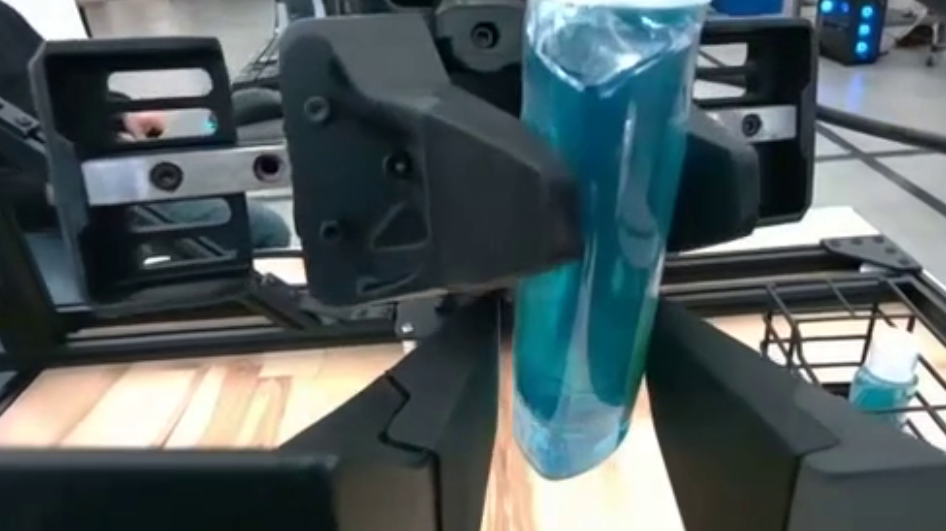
1. Give the two-axis move, ignoring depth, that centers the gripper on the small blue bottle. A rough figure will do. Reply in plain English.
Needs 7 inches to the right and 5 inches down to point at the small blue bottle.
